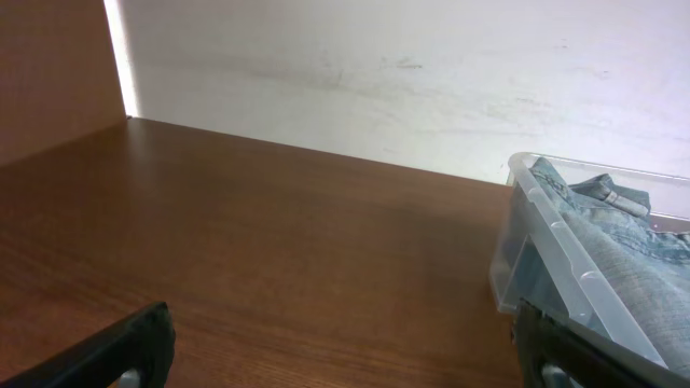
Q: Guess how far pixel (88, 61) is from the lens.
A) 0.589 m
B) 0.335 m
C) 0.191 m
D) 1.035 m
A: A
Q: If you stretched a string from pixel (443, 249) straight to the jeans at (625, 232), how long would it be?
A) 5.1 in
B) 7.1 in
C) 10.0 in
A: B
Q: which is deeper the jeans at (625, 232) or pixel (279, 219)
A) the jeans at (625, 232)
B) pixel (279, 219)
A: B
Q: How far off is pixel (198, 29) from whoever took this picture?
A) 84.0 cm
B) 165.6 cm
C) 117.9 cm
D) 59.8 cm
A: D
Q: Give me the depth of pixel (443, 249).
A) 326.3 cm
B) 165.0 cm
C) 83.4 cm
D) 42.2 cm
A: D
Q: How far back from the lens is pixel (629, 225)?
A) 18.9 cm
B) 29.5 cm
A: B
